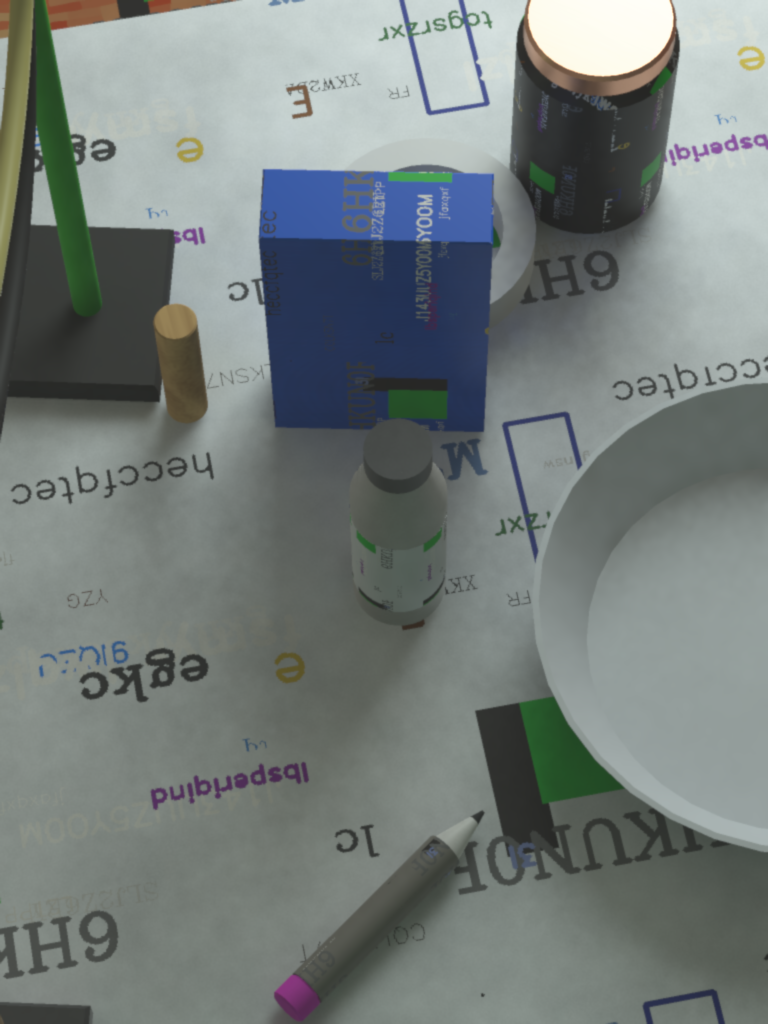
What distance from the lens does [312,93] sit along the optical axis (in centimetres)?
145.2

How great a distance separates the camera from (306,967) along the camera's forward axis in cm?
121.7

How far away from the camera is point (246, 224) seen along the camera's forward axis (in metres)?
1.415

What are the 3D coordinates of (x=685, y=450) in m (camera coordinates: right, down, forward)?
(0.143, -0.029, 1.328)

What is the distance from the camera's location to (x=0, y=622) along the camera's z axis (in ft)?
4.309

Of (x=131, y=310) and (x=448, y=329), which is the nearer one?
(x=448, y=329)

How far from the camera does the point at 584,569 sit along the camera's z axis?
4.285 ft

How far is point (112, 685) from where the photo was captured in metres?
1.298

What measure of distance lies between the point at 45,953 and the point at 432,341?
32.7cm

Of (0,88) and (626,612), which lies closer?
(626,612)

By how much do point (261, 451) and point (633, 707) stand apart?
8.73 inches

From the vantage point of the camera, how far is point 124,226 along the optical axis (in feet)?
4.642

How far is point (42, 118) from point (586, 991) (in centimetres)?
45.2

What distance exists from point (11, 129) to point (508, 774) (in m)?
0.373

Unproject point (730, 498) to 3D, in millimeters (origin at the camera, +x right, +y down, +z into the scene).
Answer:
(166, -6, 1335)

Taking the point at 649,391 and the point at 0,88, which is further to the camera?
the point at 0,88

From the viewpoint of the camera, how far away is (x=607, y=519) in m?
1.315

